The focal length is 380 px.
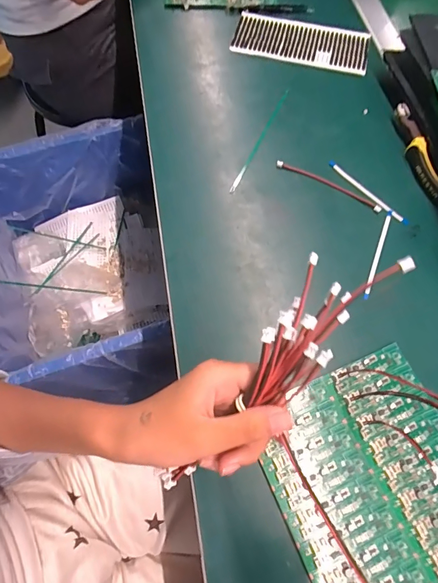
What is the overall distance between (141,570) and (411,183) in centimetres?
55.3

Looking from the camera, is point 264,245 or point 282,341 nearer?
point 282,341

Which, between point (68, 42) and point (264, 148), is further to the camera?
point (68, 42)

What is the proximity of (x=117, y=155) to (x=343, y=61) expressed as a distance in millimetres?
405

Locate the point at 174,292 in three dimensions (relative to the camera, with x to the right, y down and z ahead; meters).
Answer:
(-0.047, 0.001, 0.405)

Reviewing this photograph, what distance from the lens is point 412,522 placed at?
0.31 meters

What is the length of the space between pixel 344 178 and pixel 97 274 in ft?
1.53

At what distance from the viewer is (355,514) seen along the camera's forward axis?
1.028 ft

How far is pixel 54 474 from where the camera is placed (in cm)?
41.5

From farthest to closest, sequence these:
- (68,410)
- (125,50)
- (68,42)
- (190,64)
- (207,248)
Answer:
(125,50), (68,42), (190,64), (207,248), (68,410)

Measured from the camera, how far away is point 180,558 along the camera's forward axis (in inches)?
17.19

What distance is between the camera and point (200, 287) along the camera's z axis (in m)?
0.41

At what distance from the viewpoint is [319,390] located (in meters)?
0.35

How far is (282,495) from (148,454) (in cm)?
15.3

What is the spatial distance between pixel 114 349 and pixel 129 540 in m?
0.23

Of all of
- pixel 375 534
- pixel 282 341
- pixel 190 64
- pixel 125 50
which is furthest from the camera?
pixel 125 50

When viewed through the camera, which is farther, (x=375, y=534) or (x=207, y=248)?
(x=207, y=248)

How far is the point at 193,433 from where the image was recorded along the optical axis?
0.22m

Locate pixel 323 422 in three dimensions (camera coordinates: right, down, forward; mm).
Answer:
(95, 118, 342)

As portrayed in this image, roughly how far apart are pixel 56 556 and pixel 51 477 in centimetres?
7.4

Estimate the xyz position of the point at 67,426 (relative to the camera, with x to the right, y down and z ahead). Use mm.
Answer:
(-103, 92, 257)

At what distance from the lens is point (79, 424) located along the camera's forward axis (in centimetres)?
25.1

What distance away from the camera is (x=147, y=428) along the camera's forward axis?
0.23 m
